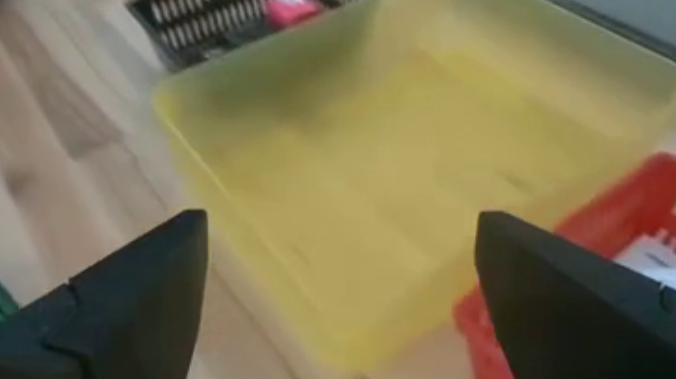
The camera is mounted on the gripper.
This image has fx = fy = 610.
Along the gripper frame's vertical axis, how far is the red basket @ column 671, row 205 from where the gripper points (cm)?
down by 8.5
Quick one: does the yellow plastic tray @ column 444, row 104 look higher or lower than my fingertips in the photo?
Higher
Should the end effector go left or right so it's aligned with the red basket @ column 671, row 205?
right
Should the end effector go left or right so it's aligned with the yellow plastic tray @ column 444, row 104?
right
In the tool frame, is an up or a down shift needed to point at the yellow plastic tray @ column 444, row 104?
down
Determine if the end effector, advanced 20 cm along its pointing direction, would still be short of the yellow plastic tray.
Yes
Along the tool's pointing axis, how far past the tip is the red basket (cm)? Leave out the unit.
17.1
